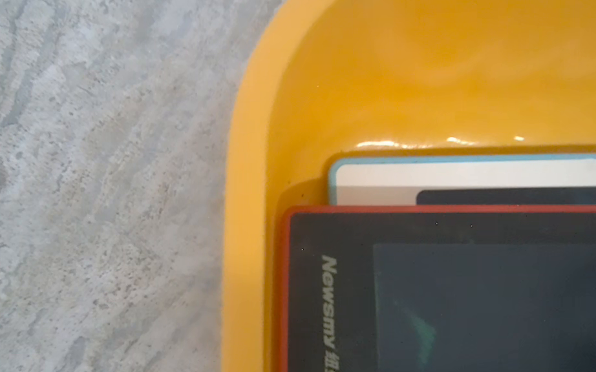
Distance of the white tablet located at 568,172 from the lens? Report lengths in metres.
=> 0.163 metres
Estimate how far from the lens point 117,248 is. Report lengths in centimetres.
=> 14.7 centimetres
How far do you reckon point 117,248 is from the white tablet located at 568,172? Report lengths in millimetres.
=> 159 millimetres
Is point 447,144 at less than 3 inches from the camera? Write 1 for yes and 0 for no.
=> 0
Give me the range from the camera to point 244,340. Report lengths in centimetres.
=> 8.8 centimetres
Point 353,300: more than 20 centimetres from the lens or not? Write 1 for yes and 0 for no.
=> 0
